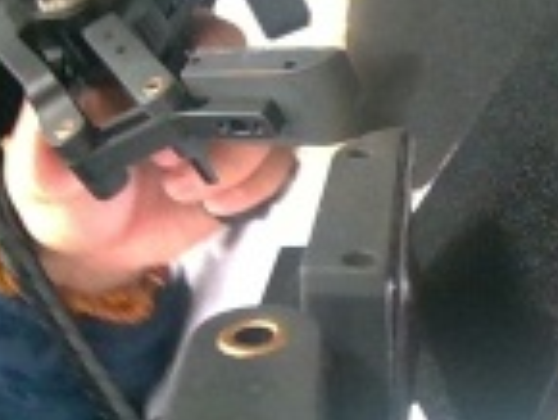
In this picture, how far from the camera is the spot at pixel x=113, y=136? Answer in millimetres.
approx. 207 mm
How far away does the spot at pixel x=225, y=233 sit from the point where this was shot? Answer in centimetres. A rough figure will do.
approx. 36 cm
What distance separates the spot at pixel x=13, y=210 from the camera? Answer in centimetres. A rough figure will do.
approx. 30 cm
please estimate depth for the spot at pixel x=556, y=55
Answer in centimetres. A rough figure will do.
approx. 13 cm
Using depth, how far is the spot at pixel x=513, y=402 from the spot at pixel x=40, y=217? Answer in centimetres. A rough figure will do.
approx. 24 cm
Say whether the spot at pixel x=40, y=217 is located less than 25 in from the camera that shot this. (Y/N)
Y
